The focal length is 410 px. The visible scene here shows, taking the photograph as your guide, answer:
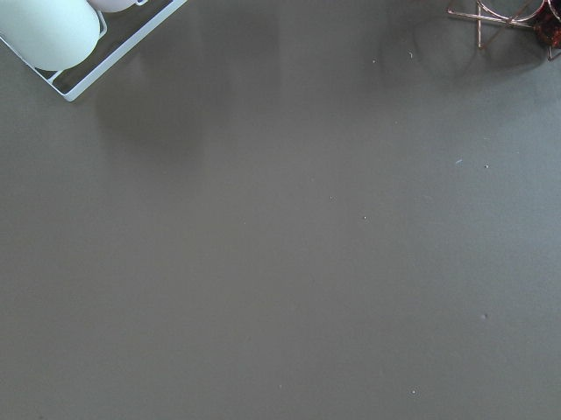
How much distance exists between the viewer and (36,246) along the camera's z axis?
404 mm

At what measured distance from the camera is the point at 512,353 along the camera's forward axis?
421mm

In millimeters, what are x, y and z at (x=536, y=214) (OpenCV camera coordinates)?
(284, 3, 452)

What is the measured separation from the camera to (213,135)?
17.31 inches

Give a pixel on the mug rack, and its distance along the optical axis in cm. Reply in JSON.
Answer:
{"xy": [70, 94], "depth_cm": 42.8}

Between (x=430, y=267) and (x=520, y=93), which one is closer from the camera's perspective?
(x=430, y=267)

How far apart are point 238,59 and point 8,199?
0.282 m

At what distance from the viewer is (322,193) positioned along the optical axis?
0.437m

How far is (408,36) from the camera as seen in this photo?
48.1 centimetres

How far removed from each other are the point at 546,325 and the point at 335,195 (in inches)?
10.31

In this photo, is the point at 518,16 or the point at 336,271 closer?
the point at 336,271

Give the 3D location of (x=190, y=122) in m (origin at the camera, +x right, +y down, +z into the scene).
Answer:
(-0.097, -0.098, 0.441)

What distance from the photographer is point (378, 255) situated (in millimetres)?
429

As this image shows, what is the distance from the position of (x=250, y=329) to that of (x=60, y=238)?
0.692 ft

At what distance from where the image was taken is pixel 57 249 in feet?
1.329

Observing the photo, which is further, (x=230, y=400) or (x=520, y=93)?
(x=520, y=93)

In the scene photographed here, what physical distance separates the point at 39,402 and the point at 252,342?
204 millimetres

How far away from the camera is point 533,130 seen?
471 millimetres
